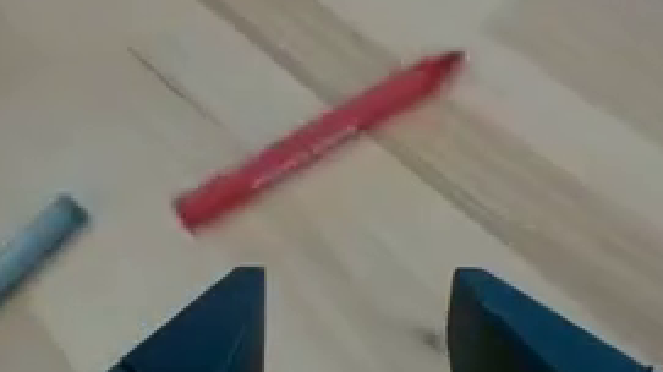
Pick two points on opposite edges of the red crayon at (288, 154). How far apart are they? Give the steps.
True size ≈ 8.9 cm
Edge pixels: (178, 219), (464, 54)
Size in pixels = √((464 − 178)² + (219 − 54)²) = 330 px
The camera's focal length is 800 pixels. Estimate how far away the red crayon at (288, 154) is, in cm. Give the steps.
Distance from the camera = focal length × true size ÷ size in pixels = 800 × 8.9 ÷ 330 = 21.6 cm
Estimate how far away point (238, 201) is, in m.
0.206
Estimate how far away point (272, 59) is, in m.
0.230
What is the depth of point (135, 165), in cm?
21.7
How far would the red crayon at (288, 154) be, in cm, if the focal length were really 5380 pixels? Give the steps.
Distance from the camera = focal length × true size ÷ size in pixels = 5380 × 8.9 ÷ 330 = 145.1 cm
